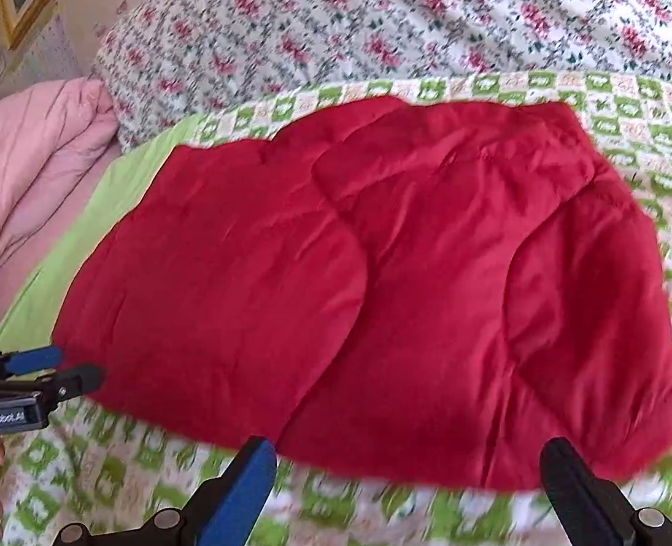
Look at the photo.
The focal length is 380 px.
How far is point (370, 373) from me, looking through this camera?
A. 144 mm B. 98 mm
A. 144 mm
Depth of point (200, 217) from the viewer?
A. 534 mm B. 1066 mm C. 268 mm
C. 268 mm
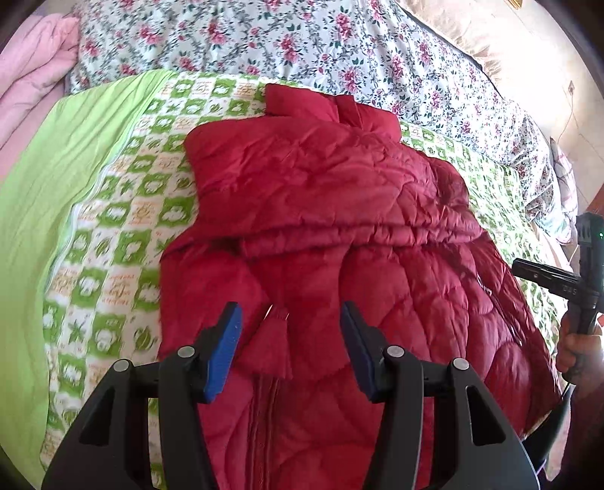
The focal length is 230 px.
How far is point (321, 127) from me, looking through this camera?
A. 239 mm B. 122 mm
A. 239 mm
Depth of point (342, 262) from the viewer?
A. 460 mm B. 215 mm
B. 215 mm
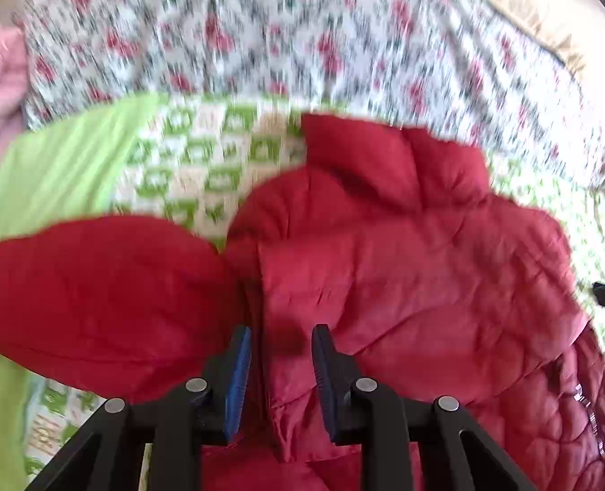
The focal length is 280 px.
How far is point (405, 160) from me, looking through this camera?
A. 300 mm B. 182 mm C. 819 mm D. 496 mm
A. 300 mm
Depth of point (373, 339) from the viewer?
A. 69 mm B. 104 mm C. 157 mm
C. 157 mm
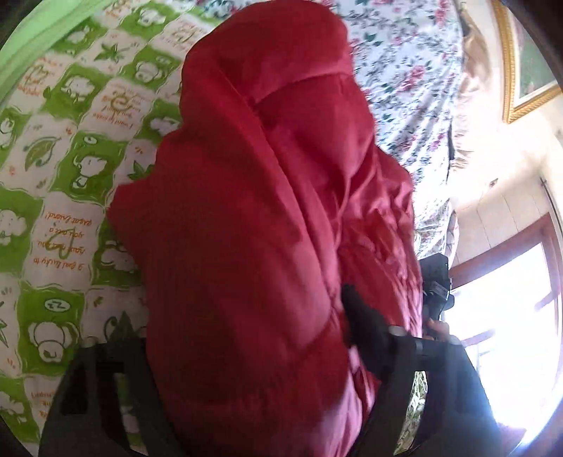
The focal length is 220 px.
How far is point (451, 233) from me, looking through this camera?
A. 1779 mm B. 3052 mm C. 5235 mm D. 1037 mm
D. 1037 mm
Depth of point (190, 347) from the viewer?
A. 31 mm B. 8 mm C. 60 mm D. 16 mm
C. 60 mm
